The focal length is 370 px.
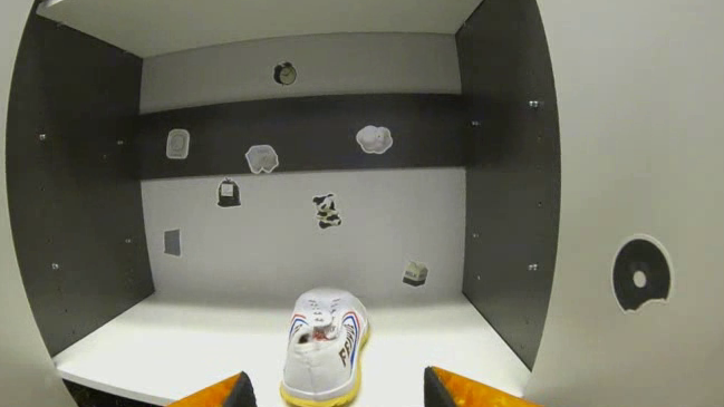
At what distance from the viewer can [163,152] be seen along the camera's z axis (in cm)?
48.7

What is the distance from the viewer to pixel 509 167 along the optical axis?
0.354 metres

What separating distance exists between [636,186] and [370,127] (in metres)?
0.394

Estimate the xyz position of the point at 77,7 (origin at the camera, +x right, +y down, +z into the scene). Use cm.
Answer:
(-32.1, -26.5, 24.7)

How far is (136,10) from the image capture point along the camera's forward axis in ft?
1.014

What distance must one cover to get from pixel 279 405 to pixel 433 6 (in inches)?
21.18

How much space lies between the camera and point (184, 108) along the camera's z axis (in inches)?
18.98

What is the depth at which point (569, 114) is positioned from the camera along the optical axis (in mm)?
202

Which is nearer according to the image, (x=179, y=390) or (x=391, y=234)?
(x=179, y=390)

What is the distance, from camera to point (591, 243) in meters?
0.185

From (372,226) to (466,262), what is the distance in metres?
0.158

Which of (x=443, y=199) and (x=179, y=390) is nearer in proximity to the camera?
(x=179, y=390)

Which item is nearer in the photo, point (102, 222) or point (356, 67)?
point (102, 222)

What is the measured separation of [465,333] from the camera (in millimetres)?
391

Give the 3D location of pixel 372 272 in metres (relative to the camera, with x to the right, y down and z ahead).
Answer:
(0.016, 0.118, 0.524)

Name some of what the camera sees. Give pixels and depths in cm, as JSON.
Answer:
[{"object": "shelved shoe", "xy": [325, 345], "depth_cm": 26.5}]

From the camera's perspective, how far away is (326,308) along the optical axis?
0.383 m

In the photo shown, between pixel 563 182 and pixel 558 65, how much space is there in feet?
0.304
